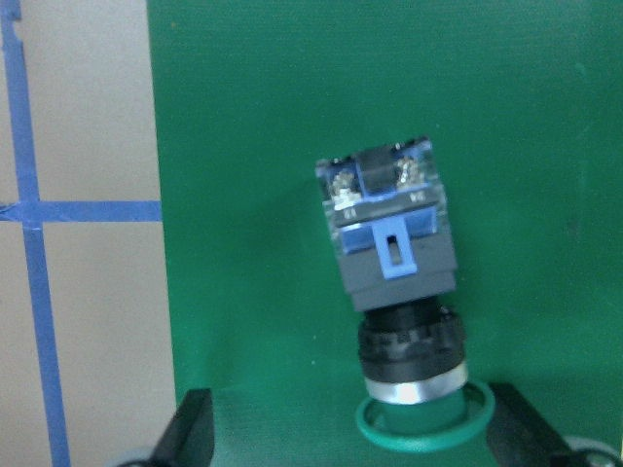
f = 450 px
Q1. Compute the x-y correction (tool frame, no approach) needed to point the gripper at the end green button @ column 393, row 252.
A1. 1.0 cm to the right, 5.6 cm up

Q2. How far off is the end green button @ column 393, row 252 from whoever took this picture?
A2. About 12.4 cm

